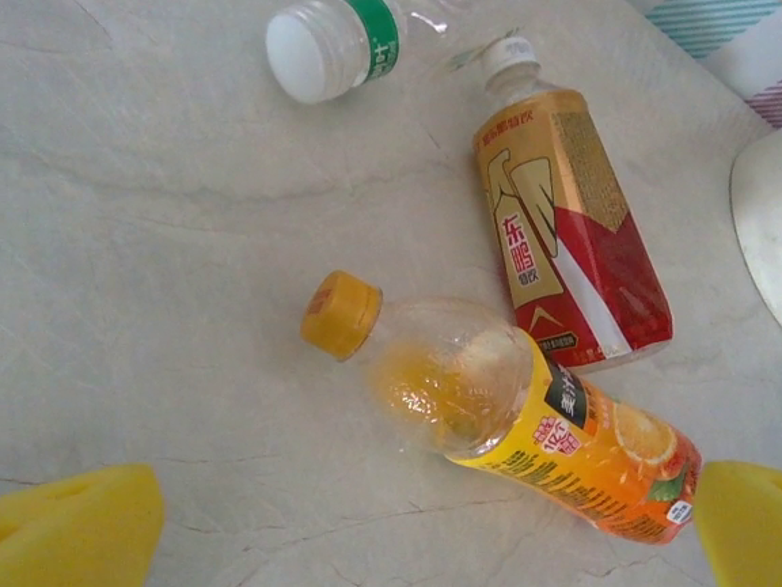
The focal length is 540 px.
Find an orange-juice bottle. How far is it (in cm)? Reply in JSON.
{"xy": [464, 382], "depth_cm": 19.5}
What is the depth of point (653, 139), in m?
0.437
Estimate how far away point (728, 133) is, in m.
0.523
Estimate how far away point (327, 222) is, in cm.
24.8
